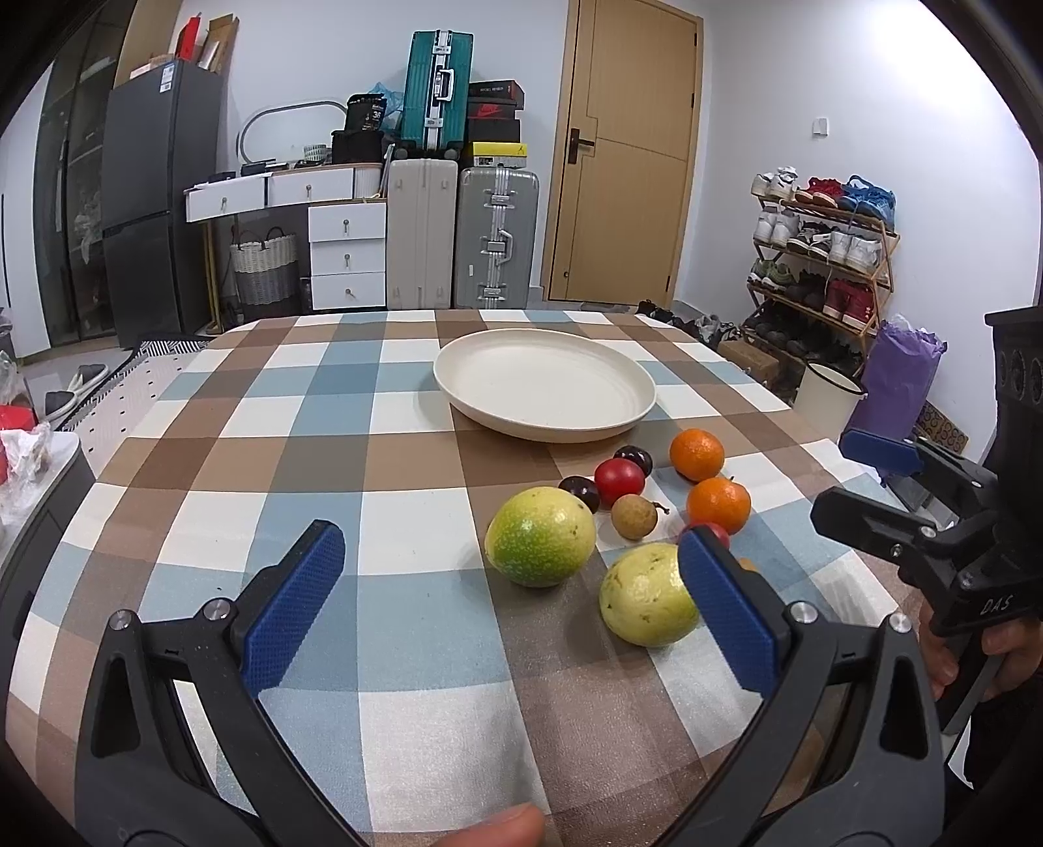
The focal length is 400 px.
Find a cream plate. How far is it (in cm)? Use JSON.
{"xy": [548, 386], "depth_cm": 41.8}
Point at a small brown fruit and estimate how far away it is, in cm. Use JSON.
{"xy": [635, 516], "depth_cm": 25.0}
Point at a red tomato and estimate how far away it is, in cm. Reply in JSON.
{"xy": [617, 477], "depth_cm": 28.0}
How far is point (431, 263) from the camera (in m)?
1.818
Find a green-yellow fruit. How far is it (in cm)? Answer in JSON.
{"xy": [541, 533], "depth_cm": 19.8}
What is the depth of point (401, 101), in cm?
155.0
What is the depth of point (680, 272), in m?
2.705
